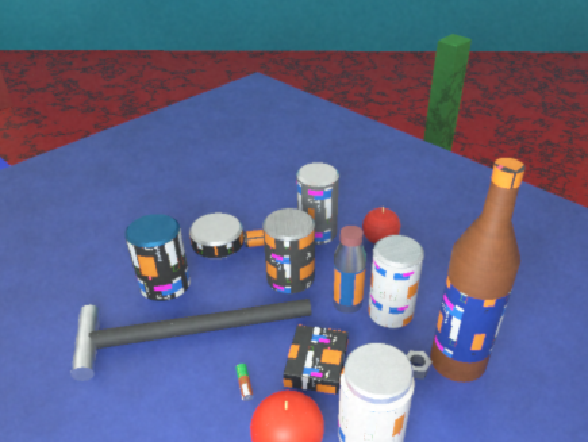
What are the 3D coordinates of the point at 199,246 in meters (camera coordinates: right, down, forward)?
(-0.148, 0.042, 0.890)

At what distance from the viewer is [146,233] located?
2.559 feet

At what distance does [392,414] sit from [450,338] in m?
0.151

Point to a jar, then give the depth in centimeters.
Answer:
(375,402), 54.4 centimeters

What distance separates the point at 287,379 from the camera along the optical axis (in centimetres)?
68.8

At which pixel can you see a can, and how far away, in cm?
(395,280), 71.4 cm

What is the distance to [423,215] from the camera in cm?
98.6

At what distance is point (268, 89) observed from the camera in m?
1.416

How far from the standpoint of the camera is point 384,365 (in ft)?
1.867

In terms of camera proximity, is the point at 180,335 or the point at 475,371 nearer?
the point at 475,371

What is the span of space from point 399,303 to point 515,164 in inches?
10.51

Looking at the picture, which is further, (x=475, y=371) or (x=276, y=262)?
(x=276, y=262)

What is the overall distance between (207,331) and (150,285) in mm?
109

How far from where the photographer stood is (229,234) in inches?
35.27

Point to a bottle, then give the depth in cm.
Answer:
(479, 281), 59.2 cm

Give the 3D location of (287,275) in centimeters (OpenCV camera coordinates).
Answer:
(-1.0, 7.9, 80.6)

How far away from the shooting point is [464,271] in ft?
1.963

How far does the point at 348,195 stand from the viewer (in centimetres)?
104.1

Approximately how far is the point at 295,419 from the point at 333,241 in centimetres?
40.1
